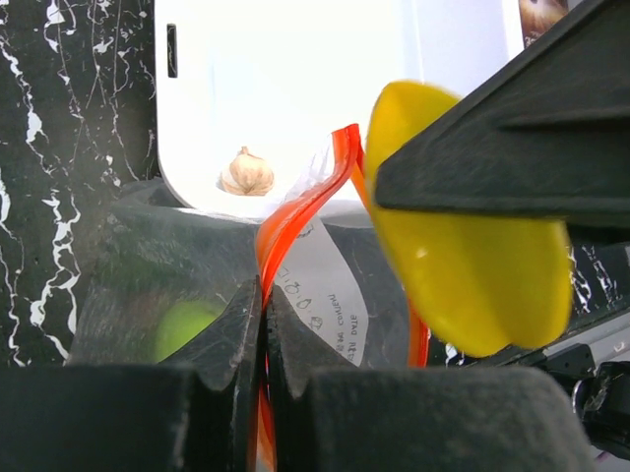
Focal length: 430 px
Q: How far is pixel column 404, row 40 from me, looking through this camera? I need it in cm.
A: ~53.8cm
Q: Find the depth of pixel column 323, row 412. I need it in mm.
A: ~32mm
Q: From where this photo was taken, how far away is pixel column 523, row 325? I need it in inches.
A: ~5.6in
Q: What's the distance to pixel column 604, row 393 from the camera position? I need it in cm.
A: ~45.7cm
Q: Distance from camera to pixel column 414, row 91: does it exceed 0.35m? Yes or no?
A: No
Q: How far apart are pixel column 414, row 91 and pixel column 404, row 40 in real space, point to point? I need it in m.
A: ~0.448m
